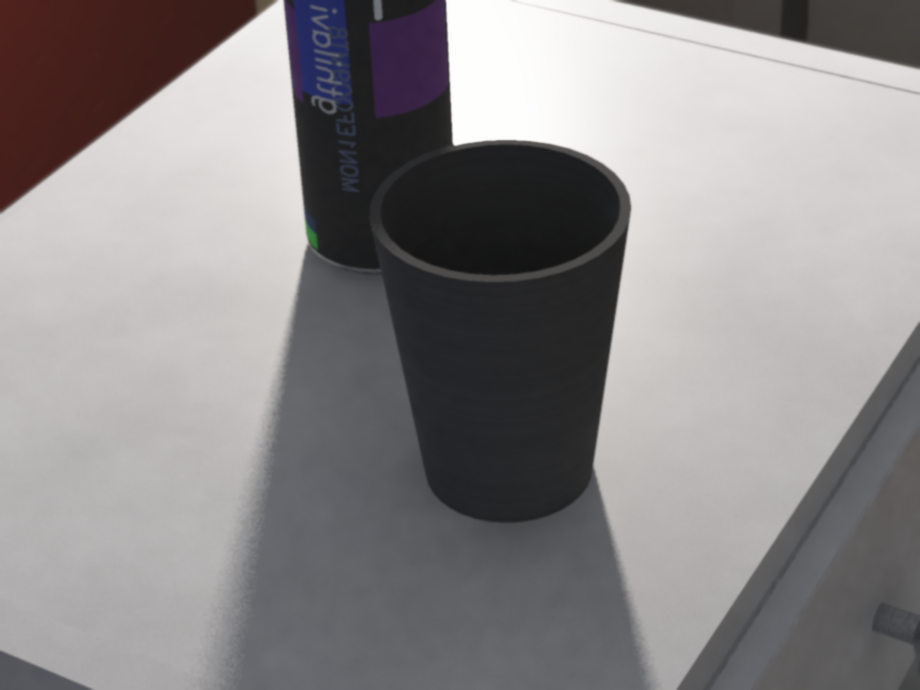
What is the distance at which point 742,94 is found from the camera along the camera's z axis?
0.820m

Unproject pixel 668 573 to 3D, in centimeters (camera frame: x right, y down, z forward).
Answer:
(5.9, 6.5, 60.7)

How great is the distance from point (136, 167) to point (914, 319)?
291 mm

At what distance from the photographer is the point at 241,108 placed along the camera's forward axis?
826 millimetres

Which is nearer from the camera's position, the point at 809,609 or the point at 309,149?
the point at 809,609

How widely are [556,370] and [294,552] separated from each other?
0.317 ft

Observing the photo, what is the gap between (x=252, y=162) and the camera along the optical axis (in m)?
0.794

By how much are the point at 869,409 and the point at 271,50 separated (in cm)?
31.2

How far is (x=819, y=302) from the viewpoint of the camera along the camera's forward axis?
70.9 centimetres

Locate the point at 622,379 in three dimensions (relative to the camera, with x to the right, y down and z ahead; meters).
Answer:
(0.052, 0.011, 0.680)

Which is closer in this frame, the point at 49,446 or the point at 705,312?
the point at 49,446

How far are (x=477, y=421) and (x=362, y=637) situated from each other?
0.068 metres

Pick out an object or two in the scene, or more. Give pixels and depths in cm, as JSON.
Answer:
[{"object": "cup", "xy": [503, 335], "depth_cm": 57.5}]

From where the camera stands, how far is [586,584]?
23.80 inches

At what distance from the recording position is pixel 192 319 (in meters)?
0.715

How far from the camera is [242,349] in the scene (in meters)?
0.701

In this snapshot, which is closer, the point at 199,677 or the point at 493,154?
the point at 199,677

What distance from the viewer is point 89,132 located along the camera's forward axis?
203.1 cm
